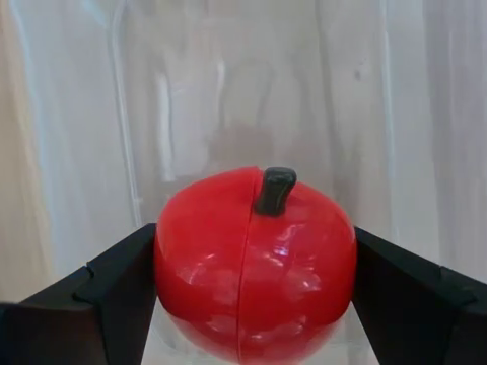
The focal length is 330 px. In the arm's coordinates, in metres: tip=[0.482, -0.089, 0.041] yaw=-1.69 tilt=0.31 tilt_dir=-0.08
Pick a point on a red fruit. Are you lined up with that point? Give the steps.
Red fruit: pixel (257, 249)
Going straight down, the gripper lands at: (257, 242)
Gap right in the image ≈ -0.002 m
Gap up in the image ≈ 0.005 m, after correcting for the viewing angle (in raw pixels, the point is below the landing spot)
Image right, in the arm's axes = (cos(yaw), sin(yaw)) = (cos(-1.69), sin(-1.69)) = (-0.119, -0.993)
Image up, in the arm's axes = (-sin(yaw), cos(yaw)) = (0.993, -0.119)
Move = gap right * image right + gap up * image up = -0.002 * (-0.119, -0.993) + 0.005 * (0.993, -0.119) = (0.005, 0.001) m
Goal = tip + move = (0.482, -0.089) + (0.005, 0.001) = (0.487, -0.088) m
Distance to move = sqrt(0.005^2 + 0.001^2) = 0.005 m
Lined up (within 0.02 m)? 0.005 < 0.02, so yes
